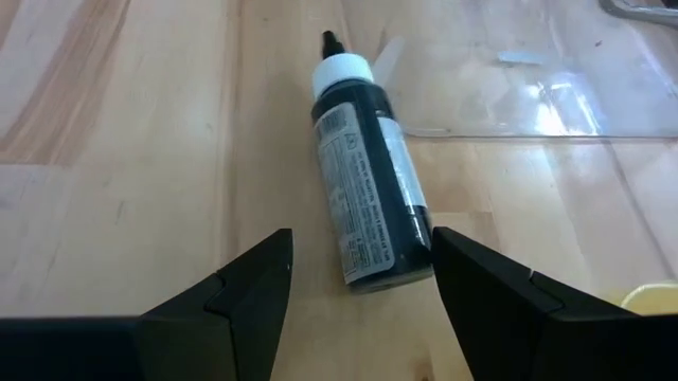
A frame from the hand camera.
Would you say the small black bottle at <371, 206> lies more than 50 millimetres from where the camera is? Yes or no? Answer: yes
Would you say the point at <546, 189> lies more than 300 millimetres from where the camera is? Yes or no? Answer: no
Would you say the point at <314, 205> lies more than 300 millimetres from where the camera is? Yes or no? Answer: no
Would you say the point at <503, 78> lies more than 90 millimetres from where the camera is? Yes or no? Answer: yes
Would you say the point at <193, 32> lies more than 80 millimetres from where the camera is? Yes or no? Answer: yes
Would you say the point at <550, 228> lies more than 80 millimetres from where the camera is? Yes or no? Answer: yes
